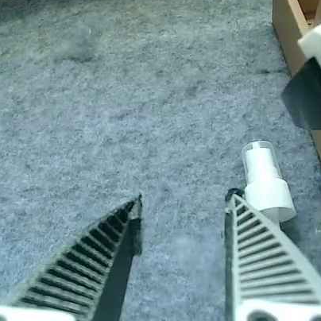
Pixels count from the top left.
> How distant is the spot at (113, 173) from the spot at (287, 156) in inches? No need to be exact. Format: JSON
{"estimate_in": 4}
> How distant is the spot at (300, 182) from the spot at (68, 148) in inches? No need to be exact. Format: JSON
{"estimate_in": 6}
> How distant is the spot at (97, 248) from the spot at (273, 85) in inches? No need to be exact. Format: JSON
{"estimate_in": 7}
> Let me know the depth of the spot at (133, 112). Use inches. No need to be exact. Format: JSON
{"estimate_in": 10}
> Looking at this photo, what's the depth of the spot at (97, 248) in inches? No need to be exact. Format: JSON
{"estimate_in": 4}
